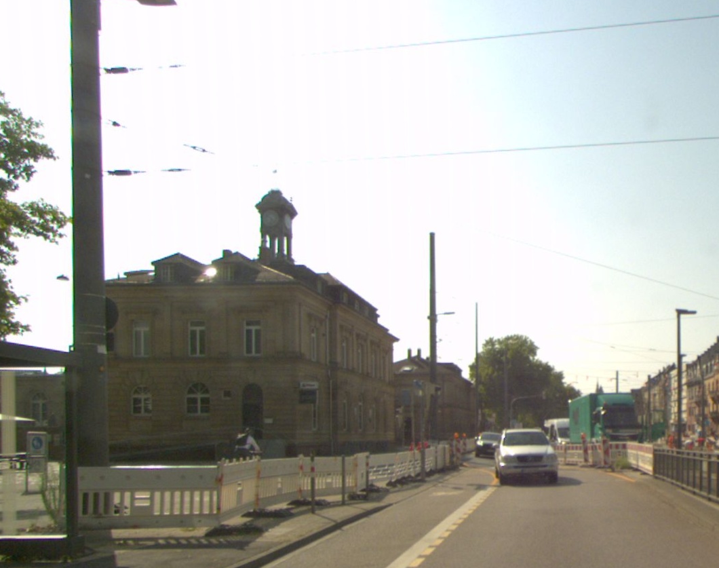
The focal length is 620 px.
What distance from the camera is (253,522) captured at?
1182cm

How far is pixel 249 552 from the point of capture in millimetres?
9227

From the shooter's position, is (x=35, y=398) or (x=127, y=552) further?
(x=35, y=398)

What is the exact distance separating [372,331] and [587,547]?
43725mm

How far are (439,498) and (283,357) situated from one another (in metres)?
24.2

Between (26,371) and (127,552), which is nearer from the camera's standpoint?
(26,371)

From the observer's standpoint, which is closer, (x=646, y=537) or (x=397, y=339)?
(x=646, y=537)

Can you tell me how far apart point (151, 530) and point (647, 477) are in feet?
49.8

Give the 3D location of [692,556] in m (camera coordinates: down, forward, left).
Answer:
(3.32, 6.60, -4.09)

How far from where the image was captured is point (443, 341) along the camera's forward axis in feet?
123

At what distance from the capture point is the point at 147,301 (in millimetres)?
42921

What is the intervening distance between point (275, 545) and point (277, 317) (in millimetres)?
30865

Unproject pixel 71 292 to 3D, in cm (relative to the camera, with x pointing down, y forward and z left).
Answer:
(31, 1167, 417)

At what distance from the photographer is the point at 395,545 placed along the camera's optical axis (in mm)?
9275

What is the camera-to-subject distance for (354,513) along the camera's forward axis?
13.1 metres

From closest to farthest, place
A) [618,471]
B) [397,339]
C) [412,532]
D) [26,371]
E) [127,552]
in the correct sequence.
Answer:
1. [26,371]
2. [127,552]
3. [412,532]
4. [618,471]
5. [397,339]

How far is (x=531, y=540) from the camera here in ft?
28.6

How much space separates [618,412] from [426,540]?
72.9 feet

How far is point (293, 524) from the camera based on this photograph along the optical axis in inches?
456

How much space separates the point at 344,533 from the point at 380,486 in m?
9.31

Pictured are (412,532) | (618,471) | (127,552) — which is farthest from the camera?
(618,471)

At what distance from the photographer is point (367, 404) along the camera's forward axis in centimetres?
4906

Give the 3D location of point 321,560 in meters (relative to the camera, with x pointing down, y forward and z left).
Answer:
(3.86, 8.78, 0.60)
